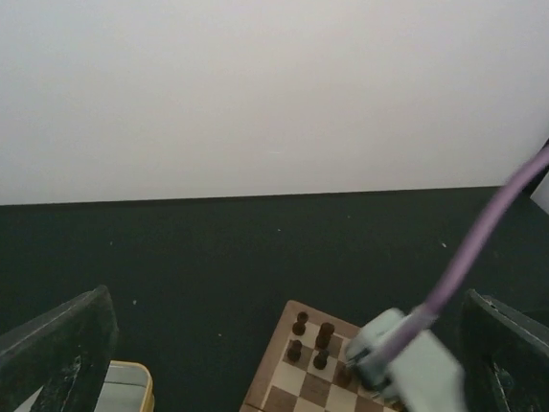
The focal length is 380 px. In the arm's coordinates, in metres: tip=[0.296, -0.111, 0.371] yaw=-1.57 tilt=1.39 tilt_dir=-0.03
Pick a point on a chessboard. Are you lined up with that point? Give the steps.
Chessboard: at (285, 385)
Spot straight below the gripper: below the picture
Gap right in the picture ≈ 0.056 m
Gap up in the picture ≈ 0.145 m
Picture right, in the arm's axes = (cos(yaw), sin(yaw)) = (cos(-1.57), sin(-1.57)) = (0.001, -1.000)
Picture up, in the arm's axes = (-sin(yaw), cos(yaw)) = (1.000, 0.001)
Move = gap right · picture right + gap up · picture up = 0.056 · (0.001, -1.000) + 0.145 · (1.000, 0.001) = (0.145, -0.056) m
New position = tip + move = (0.296, -0.111) + (0.145, -0.056) = (0.441, -0.167) m
Distance to move = √(0.145² + (-0.056)²) = 0.155 m
Lined up (within 0.02 m)? 0.155 ≥ 0.02, so no
